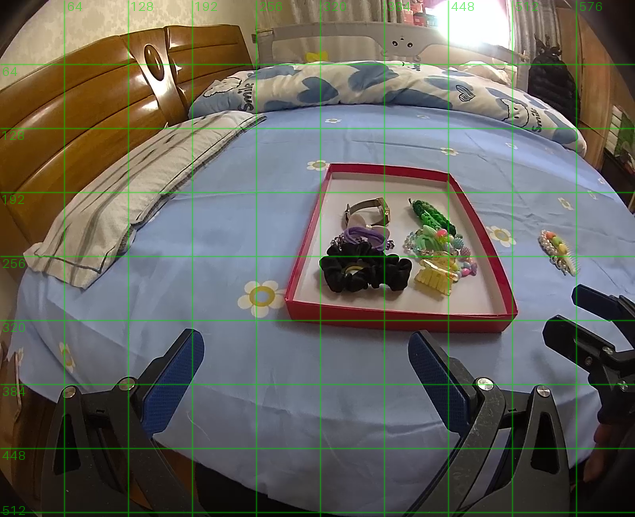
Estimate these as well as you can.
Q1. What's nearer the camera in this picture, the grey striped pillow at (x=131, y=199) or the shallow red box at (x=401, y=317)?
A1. shallow red box

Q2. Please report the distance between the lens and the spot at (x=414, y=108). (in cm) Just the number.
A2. 71.0

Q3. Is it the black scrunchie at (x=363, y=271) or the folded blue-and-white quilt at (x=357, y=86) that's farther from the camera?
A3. folded blue-and-white quilt

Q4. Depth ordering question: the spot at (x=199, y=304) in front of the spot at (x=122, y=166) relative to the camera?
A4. yes

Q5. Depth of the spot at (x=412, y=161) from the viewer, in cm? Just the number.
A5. 42.8

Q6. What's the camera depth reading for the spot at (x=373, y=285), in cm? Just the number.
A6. 21.5

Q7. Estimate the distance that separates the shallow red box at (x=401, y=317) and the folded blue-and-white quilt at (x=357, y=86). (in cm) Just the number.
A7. 89.2

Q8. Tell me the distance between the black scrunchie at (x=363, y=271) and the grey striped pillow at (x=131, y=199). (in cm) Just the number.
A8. 41.8

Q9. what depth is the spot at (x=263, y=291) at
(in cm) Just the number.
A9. 23.8

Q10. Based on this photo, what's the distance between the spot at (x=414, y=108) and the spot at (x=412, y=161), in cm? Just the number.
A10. 49.5

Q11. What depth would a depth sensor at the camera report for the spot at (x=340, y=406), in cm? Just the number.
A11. 15.5

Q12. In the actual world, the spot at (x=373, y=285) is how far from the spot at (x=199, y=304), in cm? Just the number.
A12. 17.2

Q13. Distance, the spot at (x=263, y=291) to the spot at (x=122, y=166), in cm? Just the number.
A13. 62.0

